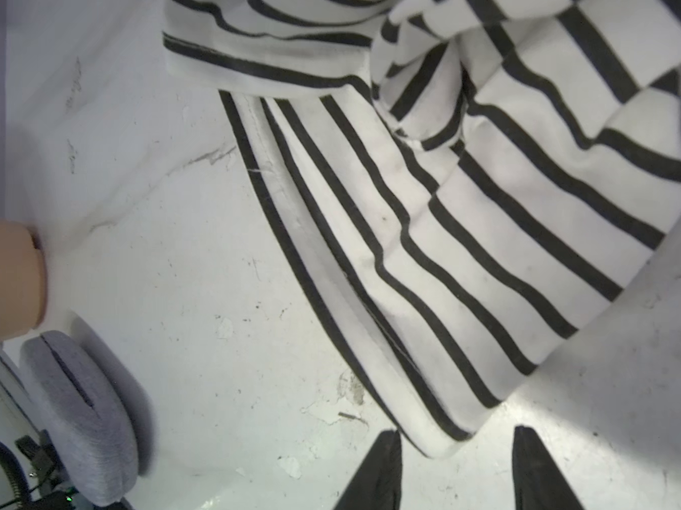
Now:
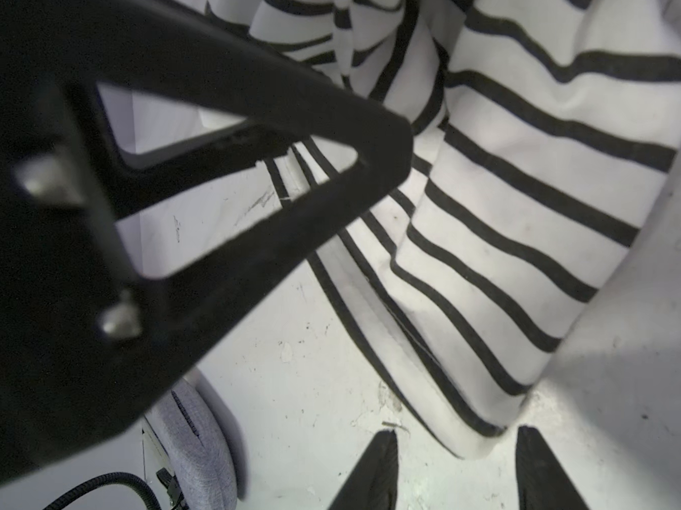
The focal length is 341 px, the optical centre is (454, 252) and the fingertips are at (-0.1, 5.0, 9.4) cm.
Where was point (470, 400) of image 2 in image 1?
[447, 408]
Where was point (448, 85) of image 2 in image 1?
[469, 112]
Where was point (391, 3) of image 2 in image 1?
[446, 36]
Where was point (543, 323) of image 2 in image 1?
[526, 350]
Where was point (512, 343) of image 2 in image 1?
[494, 362]
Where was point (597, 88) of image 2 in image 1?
[609, 160]
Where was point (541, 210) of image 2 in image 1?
[544, 256]
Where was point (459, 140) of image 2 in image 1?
[473, 169]
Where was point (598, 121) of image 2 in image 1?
[605, 189]
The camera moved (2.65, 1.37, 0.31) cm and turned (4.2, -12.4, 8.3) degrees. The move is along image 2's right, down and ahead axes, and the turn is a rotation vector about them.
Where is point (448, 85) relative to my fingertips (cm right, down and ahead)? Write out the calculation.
Match in image 1: (469, 112)
Lens distortion: small
Corrected for the turn = (469, 112) rotated by (-4.2, 12.4, -8.3) degrees = (524, 131)
Parallax in x = 524 - 448 = 76 px
Pixels from centre = 524 - 454 = 70 px
Depth = (focal length * move right - pixels from centre * move ahead) / parallax = (341 * 2.65 - 70 * 0.31) / 76 = (903.65 - 21.7) / 76 = 881.95 / 76 = 11.6 cm
Right of the camera ~ -0.2 cm
Down from the camera ~ -5.3 cm
From the fingertips = (right, down, depth) - fingertips = (-0.2, -5.3, 11.6) - (-0.1, 5.0, 9.4) = (-0.1, -10.3, 2.2) cm
Between the fingers? no
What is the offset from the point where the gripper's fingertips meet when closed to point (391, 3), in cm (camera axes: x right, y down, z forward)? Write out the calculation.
Match in image 1: (446, 36)
Lens distortion: small
Corrected for the turn = (446, 36) rotated by (-4.2, 12.4, -8.3) degrees = (490, 66)
Parallax in x = 490 - 391 = 99 px
Pixels from centre = 490 - 454 = 36 px
Depth = (focal length * move right - pixels from centre * move ahead) / parallax = (341 * 2.65 - 36 * 0.31) / 99 = (903.65 - 11.16) / 99 = 892.49 / 99 = 9.0 cm
Right of the camera ~ -1.7 cm
Down from the camera ~ -6.2 cm
From the fingertips = (right, down, depth) - fingertips = (-1.7, -6.2, 9.0) - (-0.1, 5.0, 9.4) = (-1.6, -11.2, -0.4) cm
Between the fingers? no
